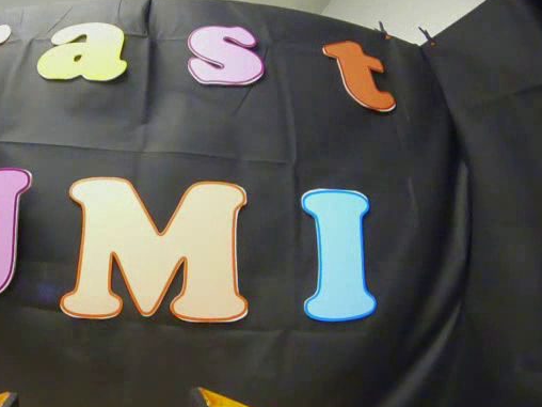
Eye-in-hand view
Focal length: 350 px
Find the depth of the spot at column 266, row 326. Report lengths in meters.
0.633 m.
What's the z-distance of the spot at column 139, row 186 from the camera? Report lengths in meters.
0.626 m.
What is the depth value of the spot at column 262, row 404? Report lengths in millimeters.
601 mm.
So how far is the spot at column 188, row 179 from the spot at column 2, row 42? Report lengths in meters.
0.733 m.
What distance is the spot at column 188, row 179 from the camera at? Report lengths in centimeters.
66.6 cm.
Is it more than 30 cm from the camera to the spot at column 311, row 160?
Yes.
